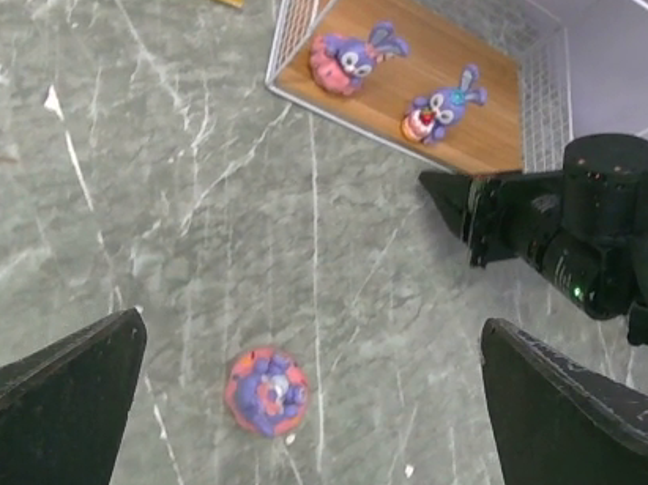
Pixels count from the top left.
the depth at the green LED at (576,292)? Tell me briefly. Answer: Depth: 0.419m.
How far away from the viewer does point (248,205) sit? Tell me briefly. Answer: Maybe 0.495m.
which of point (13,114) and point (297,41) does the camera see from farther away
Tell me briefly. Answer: Farther: point (297,41)
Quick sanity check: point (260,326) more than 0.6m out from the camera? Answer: No.
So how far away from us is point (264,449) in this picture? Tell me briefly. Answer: Looks like 0.433m.
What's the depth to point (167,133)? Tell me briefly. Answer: Looks like 0.482m.
